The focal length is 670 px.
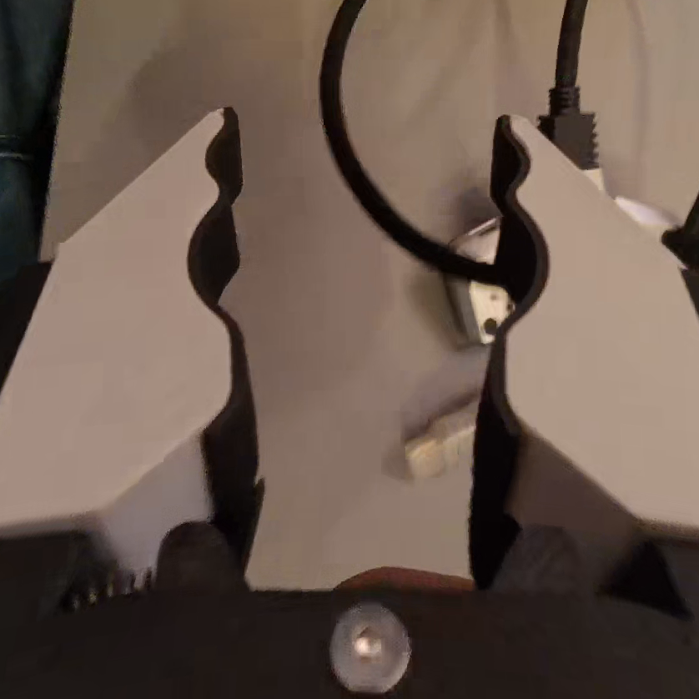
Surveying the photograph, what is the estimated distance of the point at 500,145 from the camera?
4.78 inches

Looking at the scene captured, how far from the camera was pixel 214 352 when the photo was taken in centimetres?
8.1

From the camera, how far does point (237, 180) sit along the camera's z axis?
0.12 meters

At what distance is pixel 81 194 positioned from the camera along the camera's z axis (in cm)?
24.1

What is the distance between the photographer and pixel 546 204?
0.331 feet

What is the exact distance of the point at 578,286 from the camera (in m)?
0.09

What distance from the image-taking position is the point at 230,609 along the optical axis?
59mm

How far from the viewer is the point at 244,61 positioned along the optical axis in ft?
0.85
